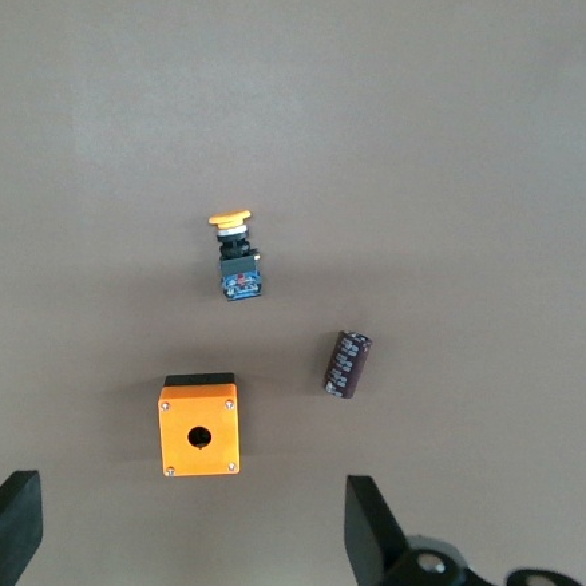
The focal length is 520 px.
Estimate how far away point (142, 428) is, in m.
0.543
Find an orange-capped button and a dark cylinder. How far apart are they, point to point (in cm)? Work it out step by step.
Orange-capped button: pixel (236, 249), depth ~ 47.6 cm
Dark cylinder: pixel (347, 363), depth ~ 50.5 cm
Difference across the image ~ 15.3 cm
Depth difference = 50.5 - 47.6 = 2.9 cm
Total distance = sqrt(difference across the image**2 + depth difference**2) = sqrt(15.3**2 + 2.9**2) = 15.6 cm
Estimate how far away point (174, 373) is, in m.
0.529
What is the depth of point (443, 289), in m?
0.514
